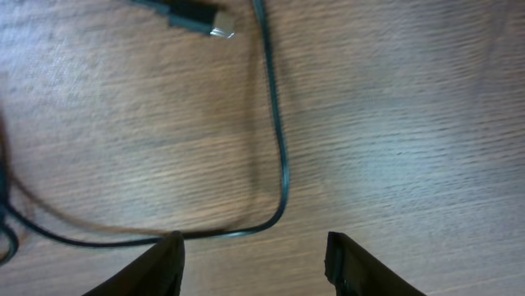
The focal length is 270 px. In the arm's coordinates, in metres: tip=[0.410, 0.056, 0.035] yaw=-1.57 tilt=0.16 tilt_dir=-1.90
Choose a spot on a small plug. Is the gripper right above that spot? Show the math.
Small plug: at (199, 16)
Going straight down, the gripper lands at: (246, 175)
Gap right in the picture: about -0.016 m
Gap up in the picture: about 0.072 m
Picture right, in the arm's axes = (cos(yaw), sin(yaw)) = (cos(-1.57), sin(-1.57)) = (0.001, -1.000)
Picture up, in the arm's axes = (-sin(yaw), cos(yaw)) = (1.000, 0.001)
Move = gap right * picture right + gap up * picture up = -0.016 * (0.001, -1.000) + 0.072 * (1.000, 0.001) = (0.072, 0.016) m
New position = tip + move = (0.410, 0.056) + (0.072, 0.016) = (0.482, 0.072) m
Distance to move = sqrt(0.072^2 + 0.016^2) = 0.074 m
Lined up (within 0.02 m)? 0.074 >= 0.02, so no
